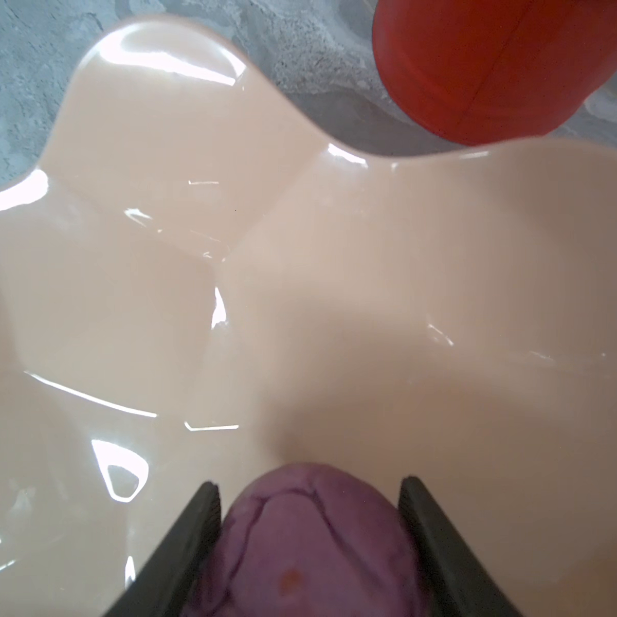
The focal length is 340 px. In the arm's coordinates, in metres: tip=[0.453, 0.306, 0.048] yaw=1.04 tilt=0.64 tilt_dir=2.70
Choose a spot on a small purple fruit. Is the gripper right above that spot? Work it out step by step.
Small purple fruit: pixel (310, 545)
Going straight down, the gripper lands at: (300, 499)
Error right in the picture ≈ 0.004 m
Error up in the picture ≈ 0.001 m
Picture right, in the arm's axes = (cos(yaw), sin(yaw)) = (cos(1.04), sin(1.04)) = (0.506, 0.862)
Picture up, in the arm's axes = (-sin(yaw), cos(yaw)) = (-0.862, 0.506)
Move = error right × picture right + error up × picture up = 0.004 × (0.506, 0.862) + 0.001 × (-0.862, 0.506) = (0.001, 0.004) m
Target = tip + move = (0.453, 0.306) + (0.001, 0.004) = (0.454, 0.310) m
Distance to move = √(0.001² + 0.004²) = 0.004 m
Lined up (within 0.02 m)? 0.004 < 0.02, so yes
